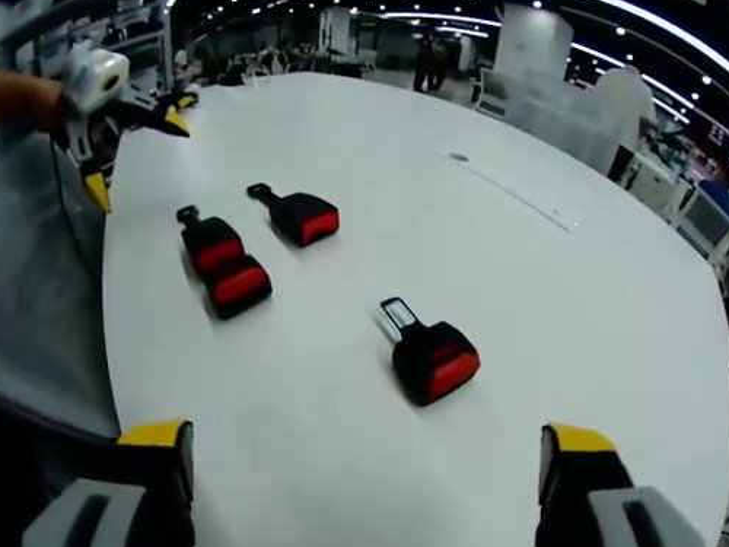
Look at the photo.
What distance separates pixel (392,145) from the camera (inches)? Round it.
22 inches
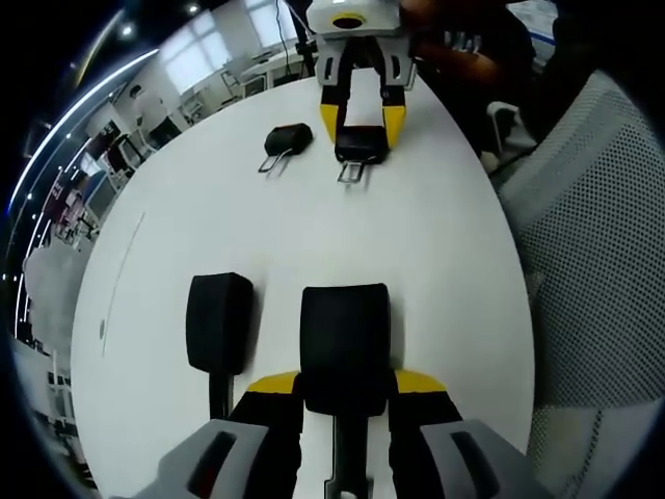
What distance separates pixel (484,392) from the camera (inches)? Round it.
4 inches
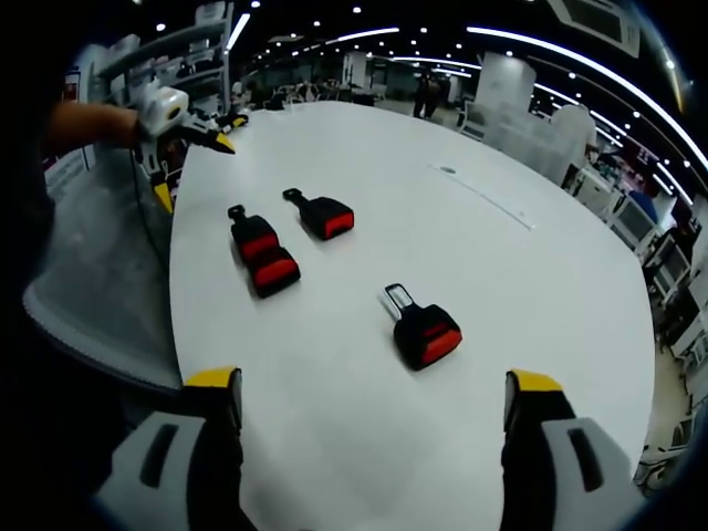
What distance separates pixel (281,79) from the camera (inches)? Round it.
133 inches
